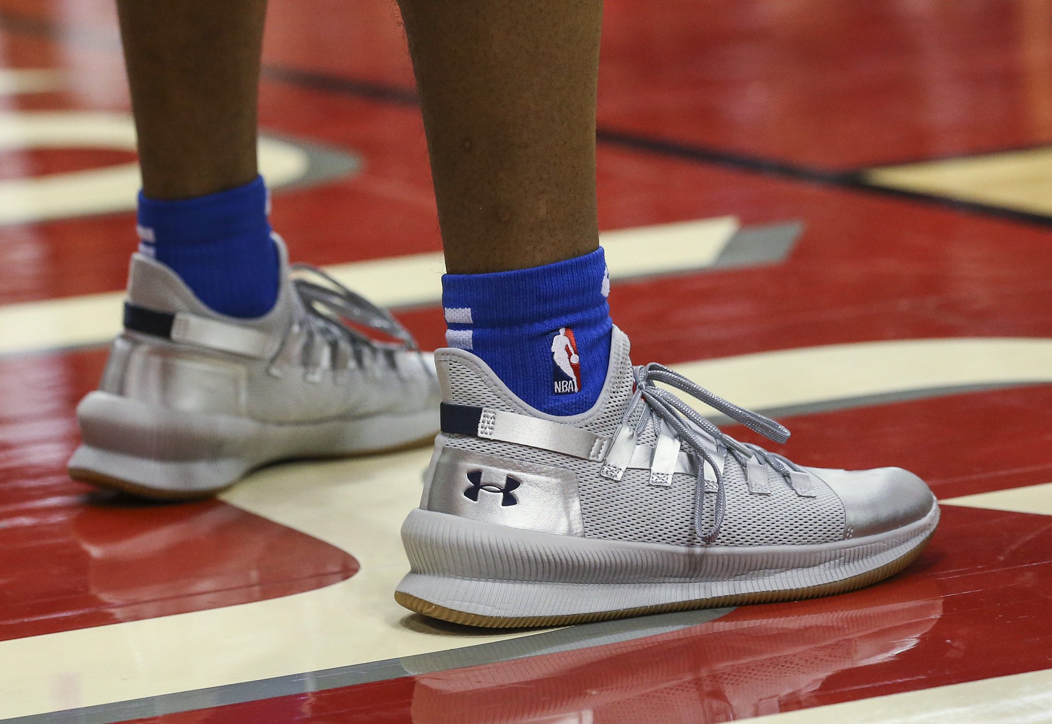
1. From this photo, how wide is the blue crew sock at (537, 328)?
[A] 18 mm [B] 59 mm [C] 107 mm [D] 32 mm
C
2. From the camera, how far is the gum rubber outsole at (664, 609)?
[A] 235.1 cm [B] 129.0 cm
B
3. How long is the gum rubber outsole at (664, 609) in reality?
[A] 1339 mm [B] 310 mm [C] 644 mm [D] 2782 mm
B
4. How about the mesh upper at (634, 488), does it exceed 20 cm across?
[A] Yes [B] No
B
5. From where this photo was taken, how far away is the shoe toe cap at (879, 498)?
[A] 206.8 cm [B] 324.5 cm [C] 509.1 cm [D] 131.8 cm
D
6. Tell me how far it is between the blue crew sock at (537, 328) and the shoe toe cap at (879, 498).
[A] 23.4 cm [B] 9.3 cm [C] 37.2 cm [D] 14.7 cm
A
